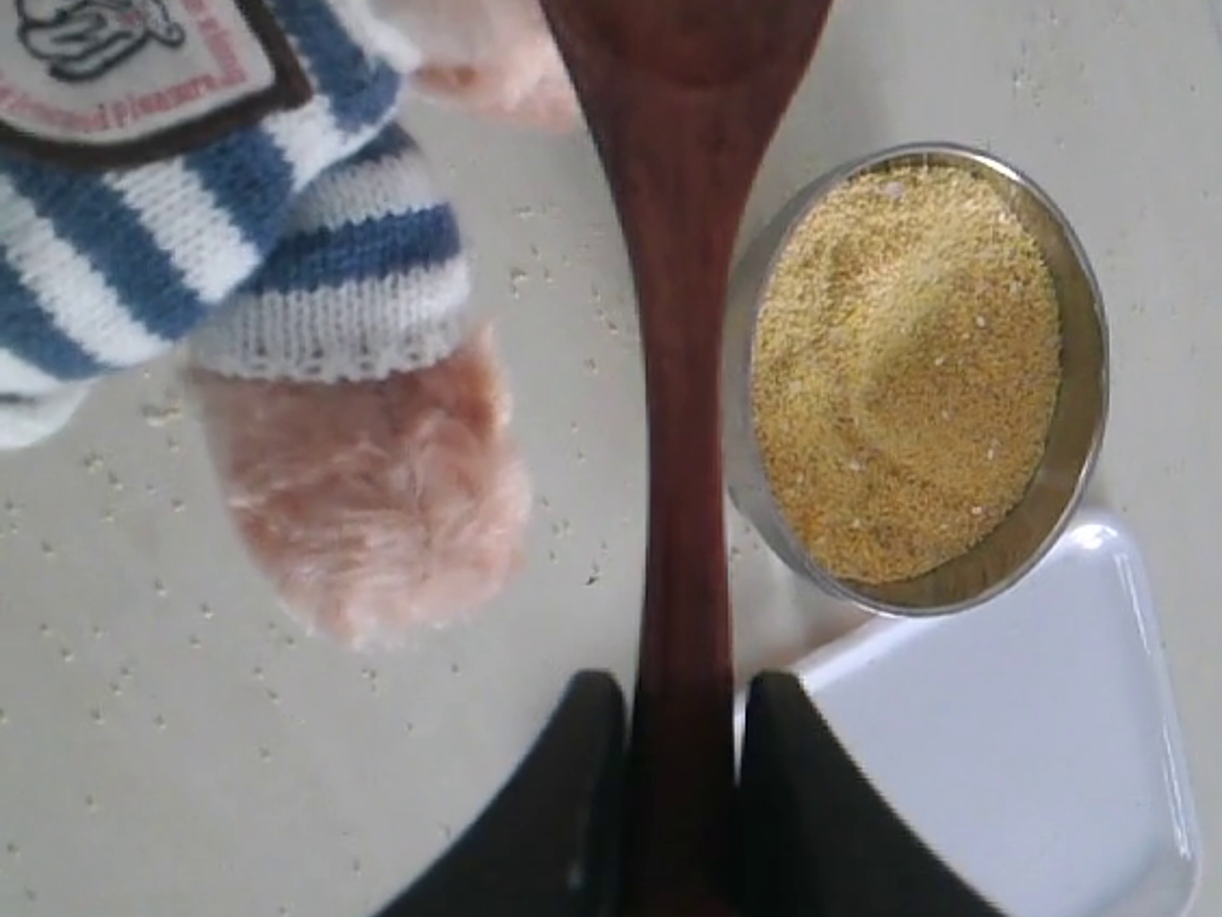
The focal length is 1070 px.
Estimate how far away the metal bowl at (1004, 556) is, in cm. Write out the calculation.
Actual size ~ 13.7 cm
Edges: (910, 146), (921, 614)
Size in the image = sqrt((921 - 910)**2 + (614 - 146)**2) = 468 px
Depth = focal length * actual size / size in the image = 1070 * 13.7 / 468 = 31.3 cm
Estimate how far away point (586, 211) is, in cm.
33.4
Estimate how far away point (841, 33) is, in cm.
37.3
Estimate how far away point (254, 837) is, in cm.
30.1
